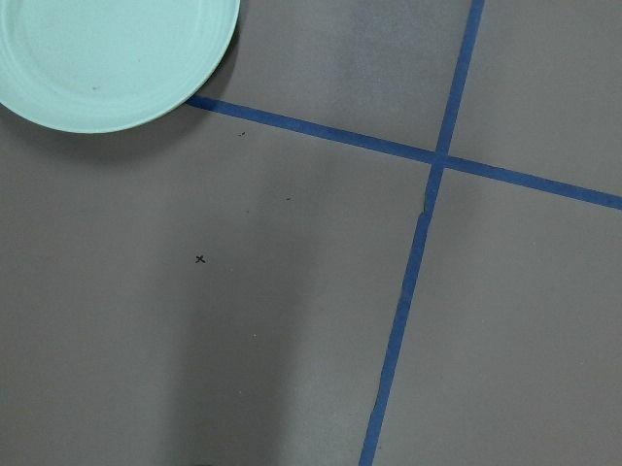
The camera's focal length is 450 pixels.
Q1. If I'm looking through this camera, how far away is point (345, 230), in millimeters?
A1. roughly 362 millimeters

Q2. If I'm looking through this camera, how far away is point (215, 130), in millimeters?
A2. roughly 369 millimeters

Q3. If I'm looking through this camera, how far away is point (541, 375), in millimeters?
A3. roughly 351 millimeters

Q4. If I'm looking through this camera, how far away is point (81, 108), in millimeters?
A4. roughly 363 millimeters

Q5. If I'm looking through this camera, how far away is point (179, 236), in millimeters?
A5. roughly 365 millimeters

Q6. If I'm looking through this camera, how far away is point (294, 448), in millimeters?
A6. roughly 353 millimeters

